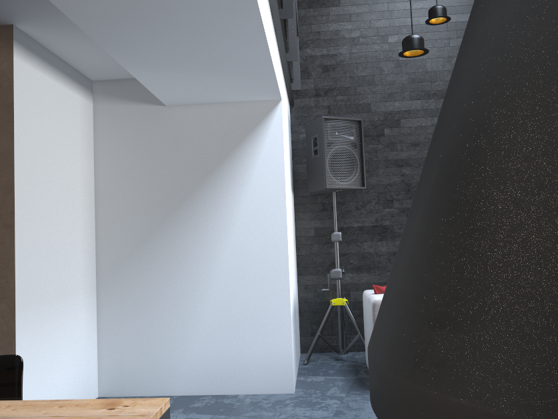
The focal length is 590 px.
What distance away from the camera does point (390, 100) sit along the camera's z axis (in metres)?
6.16

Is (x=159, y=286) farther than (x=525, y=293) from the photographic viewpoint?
Yes

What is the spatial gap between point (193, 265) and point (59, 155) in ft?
4.21

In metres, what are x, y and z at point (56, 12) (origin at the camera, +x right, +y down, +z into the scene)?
(-1.27, -1.12, 3.32)

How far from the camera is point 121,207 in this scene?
4.63m

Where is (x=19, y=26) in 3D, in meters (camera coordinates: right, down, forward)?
(-1.56, -1.10, 3.50)

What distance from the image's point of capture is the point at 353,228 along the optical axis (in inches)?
241

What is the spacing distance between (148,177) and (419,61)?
10.5ft

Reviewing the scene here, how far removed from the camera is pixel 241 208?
4568 mm

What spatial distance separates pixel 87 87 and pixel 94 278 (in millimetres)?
1492

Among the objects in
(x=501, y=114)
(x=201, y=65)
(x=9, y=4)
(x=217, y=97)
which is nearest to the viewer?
(x=501, y=114)

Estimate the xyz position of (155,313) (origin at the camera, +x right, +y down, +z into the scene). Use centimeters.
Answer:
(-96, 80, 457)

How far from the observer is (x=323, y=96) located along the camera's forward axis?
244 inches

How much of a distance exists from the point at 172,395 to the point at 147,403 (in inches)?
124

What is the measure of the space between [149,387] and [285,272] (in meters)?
1.37

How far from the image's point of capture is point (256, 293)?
453 cm

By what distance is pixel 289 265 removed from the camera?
15.2 ft

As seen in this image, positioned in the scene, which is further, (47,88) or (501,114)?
(47,88)

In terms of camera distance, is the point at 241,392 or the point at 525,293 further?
the point at 241,392

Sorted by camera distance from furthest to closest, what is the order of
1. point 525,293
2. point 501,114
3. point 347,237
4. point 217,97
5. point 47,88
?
point 347,237 > point 217,97 > point 47,88 > point 501,114 > point 525,293

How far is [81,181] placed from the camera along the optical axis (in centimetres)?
439

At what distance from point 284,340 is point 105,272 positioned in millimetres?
1493

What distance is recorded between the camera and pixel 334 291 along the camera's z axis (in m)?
6.09
